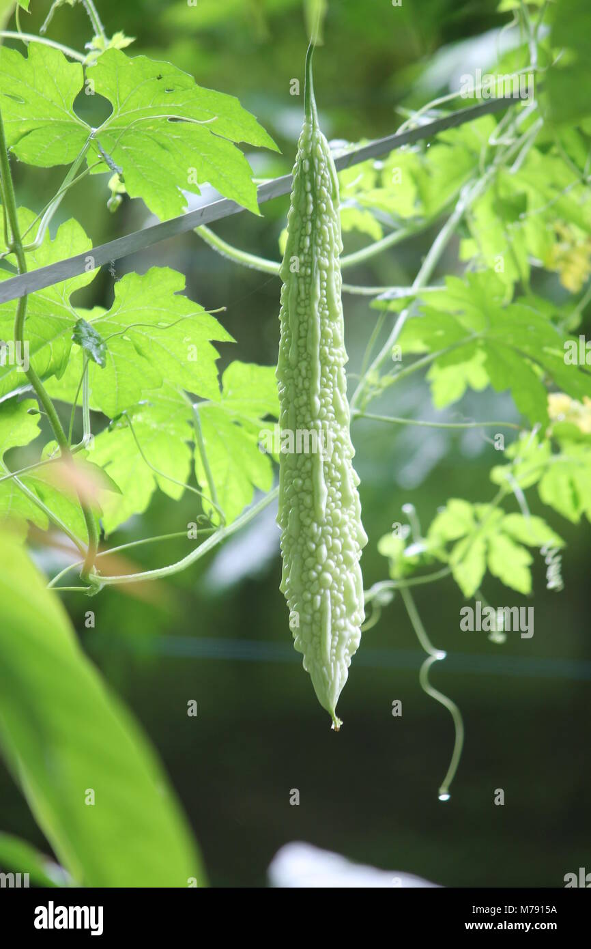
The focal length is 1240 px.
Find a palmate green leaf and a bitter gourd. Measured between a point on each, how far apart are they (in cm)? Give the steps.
Palmate green leaf: at (169, 138), depth ~ 53.8 cm
Bitter gourd: at (320, 420), depth ~ 46.6 cm
Gap across the image ~ 14.1 cm
Depth gap = 53.8 - 46.6 = 7.2 cm
Distance = sqrt(gap across the image**2 + depth gap**2) = sqrt(14.1**2 + 7.2**2) = 15.8 cm
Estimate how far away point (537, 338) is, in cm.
70.6
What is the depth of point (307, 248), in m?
0.469
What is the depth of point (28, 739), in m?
0.281
